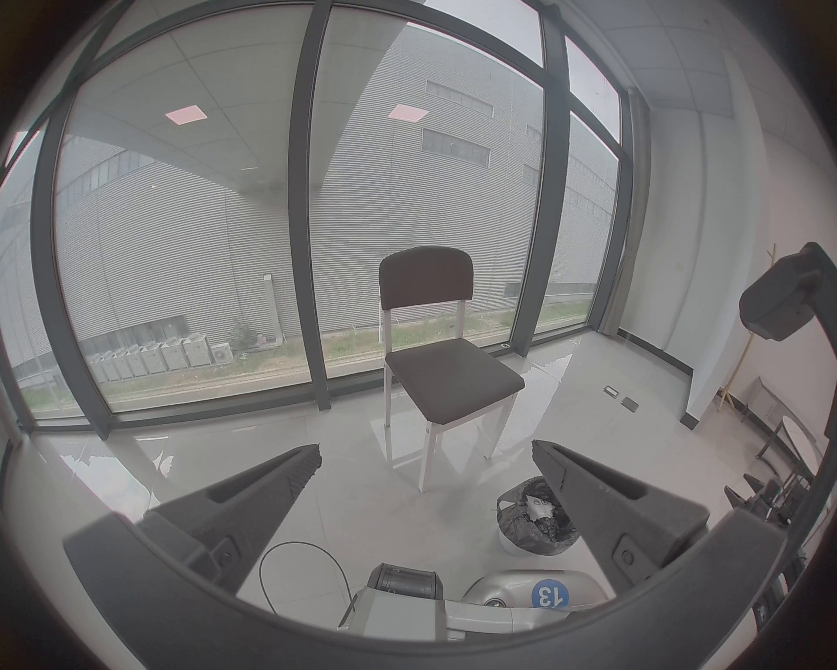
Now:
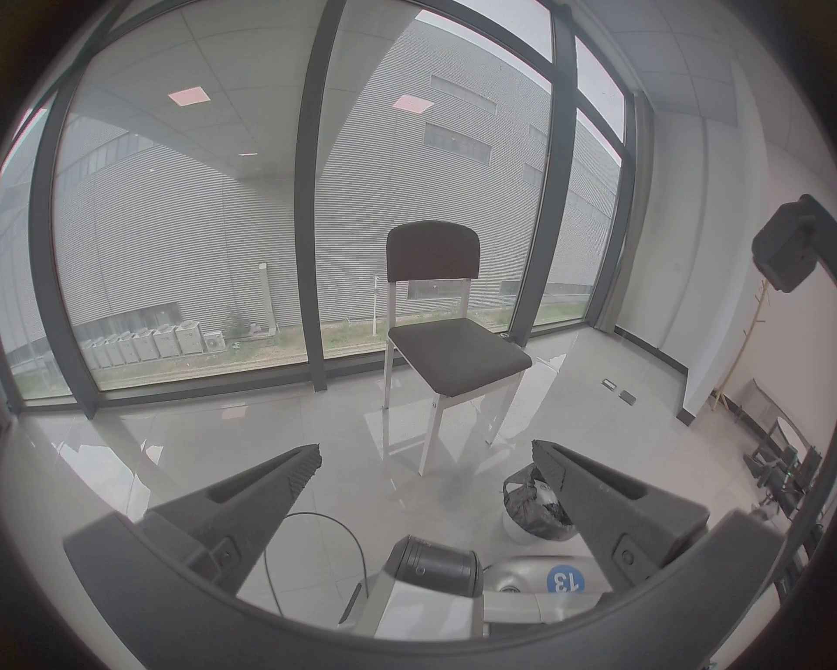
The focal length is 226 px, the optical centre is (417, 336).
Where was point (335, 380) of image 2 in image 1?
[338, 399]
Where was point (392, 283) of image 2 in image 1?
[387, 310]
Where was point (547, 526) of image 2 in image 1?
[536, 542]
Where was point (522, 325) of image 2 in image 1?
[522, 334]
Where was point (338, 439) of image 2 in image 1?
[342, 456]
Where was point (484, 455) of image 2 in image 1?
[484, 467]
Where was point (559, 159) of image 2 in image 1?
[555, 166]
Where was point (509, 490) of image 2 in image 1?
[502, 507]
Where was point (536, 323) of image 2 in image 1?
[537, 331]
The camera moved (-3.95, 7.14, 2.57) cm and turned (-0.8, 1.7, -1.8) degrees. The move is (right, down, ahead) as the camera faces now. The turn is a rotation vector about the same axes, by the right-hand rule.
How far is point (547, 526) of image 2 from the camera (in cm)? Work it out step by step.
Match in image 1: (536, 542)
Lens distortion: too large to triangulate
Estimated depth ≈ 40.5 cm
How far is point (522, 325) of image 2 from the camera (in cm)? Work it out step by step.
Match in image 1: (522, 334)
Lens distortion: small
Without the rotation = (522, 334) rotated by (0.8, -1.7, 1.8) degrees = (514, 334)
Shift in y = 334 - 325 = 9 px, too small to triangulate
Estimated depth ≈ 165.5 cm
